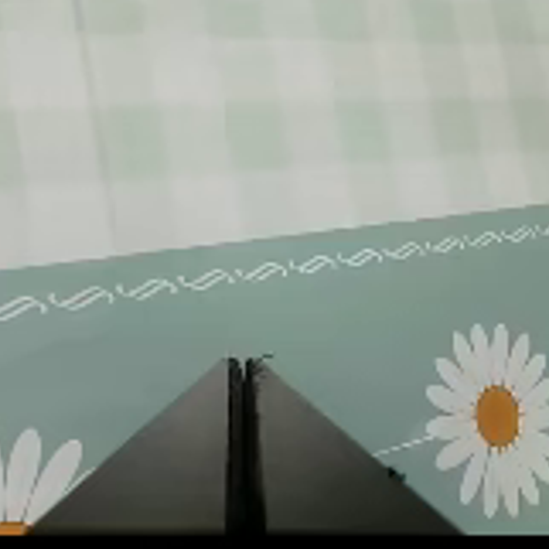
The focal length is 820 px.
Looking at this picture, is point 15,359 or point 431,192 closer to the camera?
point 15,359

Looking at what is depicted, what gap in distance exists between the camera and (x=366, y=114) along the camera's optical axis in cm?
50.6

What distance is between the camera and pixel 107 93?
1.373 feet

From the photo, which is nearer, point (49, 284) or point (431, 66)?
point (49, 284)

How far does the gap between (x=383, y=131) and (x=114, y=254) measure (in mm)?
197

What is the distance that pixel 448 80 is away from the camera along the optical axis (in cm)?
54.7

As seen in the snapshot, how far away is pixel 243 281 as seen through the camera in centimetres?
44.3

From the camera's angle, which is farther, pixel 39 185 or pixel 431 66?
pixel 431 66

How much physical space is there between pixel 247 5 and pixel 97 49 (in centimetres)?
10.1

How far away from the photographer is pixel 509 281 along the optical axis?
0.548 meters

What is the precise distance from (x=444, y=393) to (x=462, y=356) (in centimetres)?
2.8

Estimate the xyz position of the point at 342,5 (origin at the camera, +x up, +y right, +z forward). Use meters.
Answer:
(0.168, 0.042, 0.509)

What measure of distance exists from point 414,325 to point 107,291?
0.194 m

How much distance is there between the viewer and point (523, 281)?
1.822 feet

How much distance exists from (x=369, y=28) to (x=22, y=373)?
0.303 metres

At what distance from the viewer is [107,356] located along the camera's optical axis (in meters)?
0.397

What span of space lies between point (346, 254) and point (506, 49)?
0.216 m

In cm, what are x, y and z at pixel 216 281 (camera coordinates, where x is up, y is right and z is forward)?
(-0.4, -3.1, 43.5)

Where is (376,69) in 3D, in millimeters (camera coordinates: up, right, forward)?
(129, 64, 516)

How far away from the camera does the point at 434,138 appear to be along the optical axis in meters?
0.533

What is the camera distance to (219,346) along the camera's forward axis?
429mm
